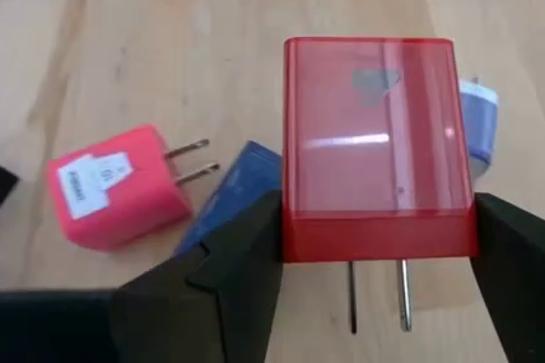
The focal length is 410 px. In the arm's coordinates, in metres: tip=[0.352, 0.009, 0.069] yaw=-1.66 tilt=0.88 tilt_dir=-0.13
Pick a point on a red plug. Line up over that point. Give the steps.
Red plug: pixel (377, 140)
Going straight down, the gripper lands at: (374, 206)
Error right in the image ≈ -0.002 m
Error up in the image ≈ 0.009 m
Image right, in the arm's axes = (cos(yaw), sin(yaw)) = (cos(-1.66), sin(-1.66)) = (-0.089, -0.996)
Image up, in the arm's axes = (-sin(yaw), cos(yaw)) = (0.996, -0.089)
Move = error right × image right + error up × image up = -0.002 × (-0.089, -0.996) + 0.009 × (0.996, -0.089) = (0.009, 0.001) m
New position = tip + move = (0.352, 0.009) + (0.009, 0.001) = (0.361, 0.010) m
Length of the move = √(0.009² + 0.001²) = 0.009 m
Lined up to begin with (within 0.02 m)? 0.009 < 0.02, so yes
